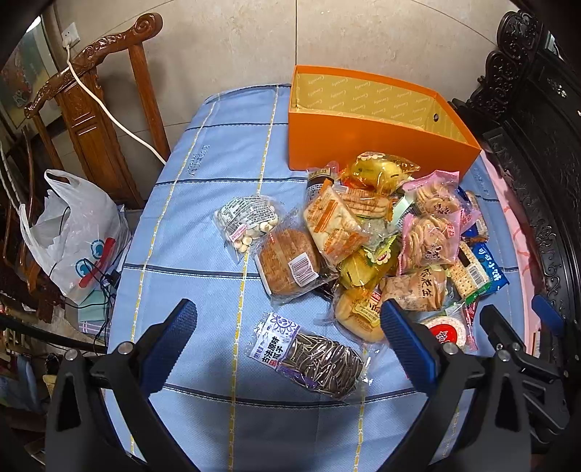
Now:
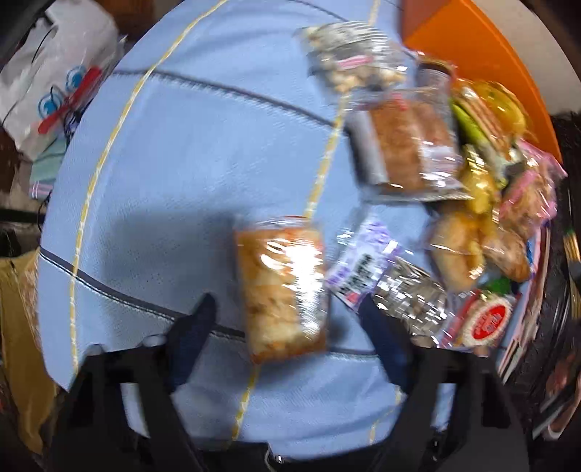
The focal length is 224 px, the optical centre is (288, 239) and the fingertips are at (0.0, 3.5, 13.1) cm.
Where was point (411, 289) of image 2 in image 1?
[312, 350]
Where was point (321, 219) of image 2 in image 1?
[244, 328]
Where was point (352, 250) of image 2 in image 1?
[263, 336]
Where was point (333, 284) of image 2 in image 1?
[257, 357]
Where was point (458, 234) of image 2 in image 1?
[345, 304]
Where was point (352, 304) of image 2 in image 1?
[274, 367]
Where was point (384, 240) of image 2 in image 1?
[284, 325]
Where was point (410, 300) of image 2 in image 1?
[313, 357]
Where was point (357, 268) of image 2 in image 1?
[270, 345]
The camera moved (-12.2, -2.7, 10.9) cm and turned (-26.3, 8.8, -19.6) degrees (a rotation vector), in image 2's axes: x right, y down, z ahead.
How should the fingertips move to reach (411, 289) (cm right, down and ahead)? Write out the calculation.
Same point in image 1: (312, 350)
Lens distortion: too large to triangulate
Depth ≈ 14.0 cm
Right of the camera ≈ 8.8 cm
Down from the camera ≈ 3.6 cm
Offset = (right, down, depth) − fingertips = (8.8, 3.6, 14.0) − (0.0, 3.5, 13.1) = (8.8, 0.1, 0.9) cm
Would closing now pinch that exact spot? no
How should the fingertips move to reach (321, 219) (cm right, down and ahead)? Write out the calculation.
Same point in image 1: (244, 328)
Lens distortion: too large to triangulate
Depth ≈ 14.3 cm
Right of the camera = (x − centre x) × depth ÷ focal length = (321 − 288) × 14.3 ÷ 224 = 2.1 cm
Down from the camera = (y − centre y) × depth ÷ focal length = (219 − 239) × 14.3 ÷ 224 = -1.3 cm
Offset = (right, down, depth) − fingertips = (2.1, -1.3, 14.3) − (0.0, 3.5, 13.1) = (2.1, -4.8, 1.2) cm
Would closing now pinch that exact spot? no
